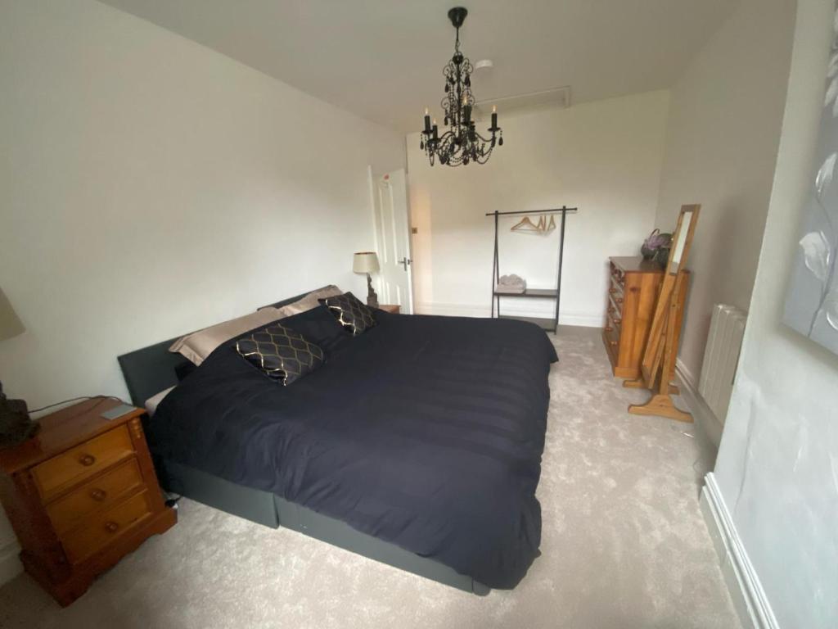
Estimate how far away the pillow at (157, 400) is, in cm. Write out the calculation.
Opposite edges: (174, 385), (150, 415)
Physical size: about 21.6 cm
Apparent size = sqrt((174 - 150)^2 + (415 - 385)^2) = 38 px
Focal length: about 330 px
Depth = focal length * physical size / apparent size = 330 * 21.6 / 38 = 187.6 cm
